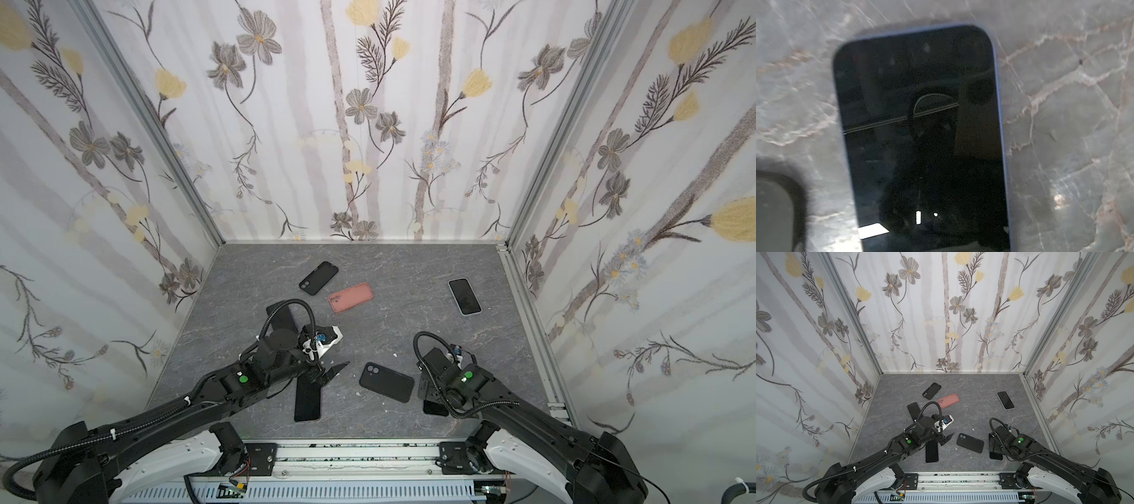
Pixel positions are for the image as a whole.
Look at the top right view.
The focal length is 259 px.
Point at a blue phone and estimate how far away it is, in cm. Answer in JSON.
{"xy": [926, 192], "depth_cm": 11.8}
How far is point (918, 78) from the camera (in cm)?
11.1
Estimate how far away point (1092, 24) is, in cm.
11.3
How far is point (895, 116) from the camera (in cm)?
11.4
